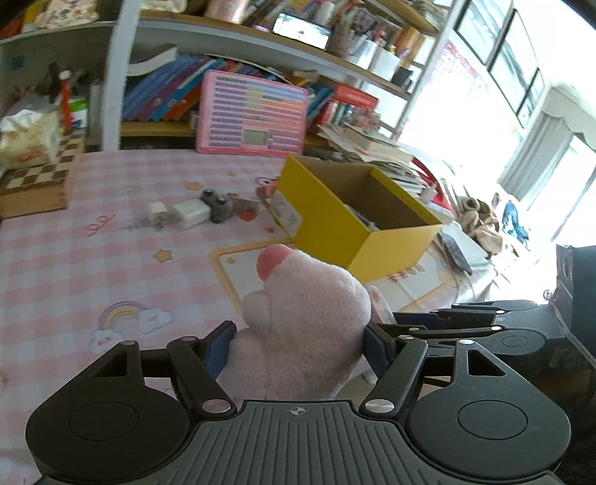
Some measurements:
The picture puts the pink plush toy at (306, 328) at a depth of 12 centimetres.
Point (413, 271) sits 55 centimetres from the camera.
Depth-wise, of point (127, 152) and the yellow box at (335, 220), the nearer is the yellow box at (335, 220).
The estimated depth of point (96, 257) from the camera is 30 centimetres.
The distance separating the yellow box at (335, 220) and point (264, 112) is roughly 47 centimetres.
Ranking point (522, 181) and point (264, 112) by depth, the farther comes out as point (522, 181).
The estimated depth of point (278, 41) from the camera is 55 centimetres.
